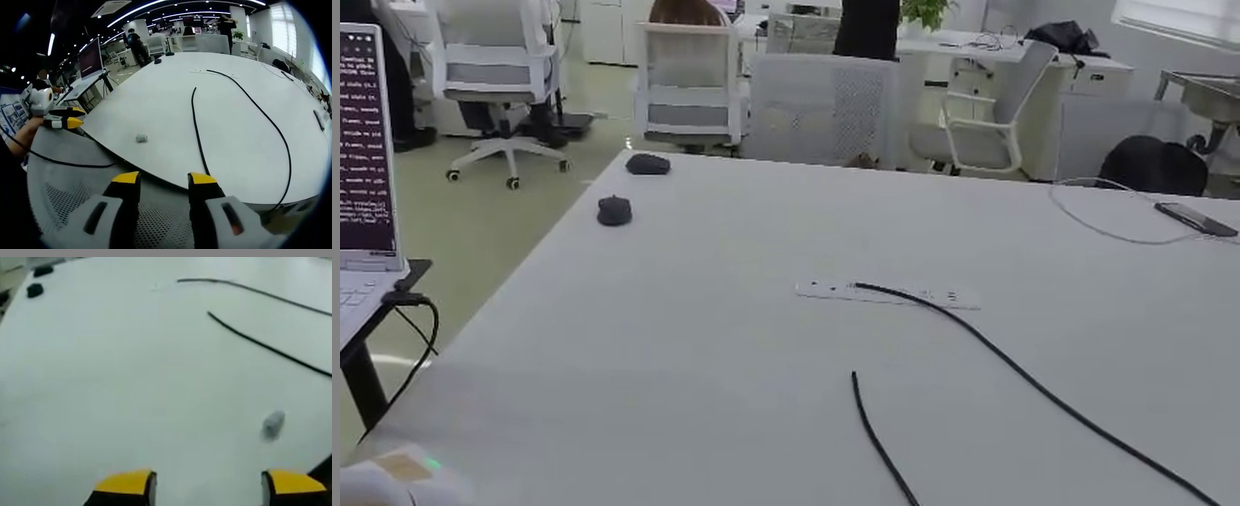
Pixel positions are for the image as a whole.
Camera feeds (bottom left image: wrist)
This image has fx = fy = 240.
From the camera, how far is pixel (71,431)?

Approx. 11.7 in

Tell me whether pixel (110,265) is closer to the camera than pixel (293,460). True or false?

False

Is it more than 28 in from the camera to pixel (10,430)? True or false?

False

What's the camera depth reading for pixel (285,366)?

Approx. 14.5 in

